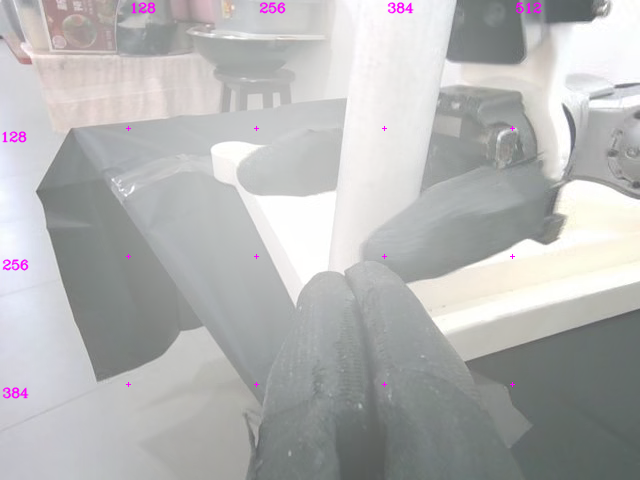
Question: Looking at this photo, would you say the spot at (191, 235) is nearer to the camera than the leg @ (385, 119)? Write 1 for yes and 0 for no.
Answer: 0

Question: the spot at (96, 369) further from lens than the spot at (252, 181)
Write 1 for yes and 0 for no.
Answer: 1

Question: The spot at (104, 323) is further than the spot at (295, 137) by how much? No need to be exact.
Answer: by 21 inches

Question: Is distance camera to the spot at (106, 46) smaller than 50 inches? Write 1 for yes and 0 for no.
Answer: 1

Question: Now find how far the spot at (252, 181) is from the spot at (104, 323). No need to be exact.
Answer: Approximately 26 inches.

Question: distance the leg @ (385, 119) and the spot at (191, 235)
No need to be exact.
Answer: That's roughly 10 inches.

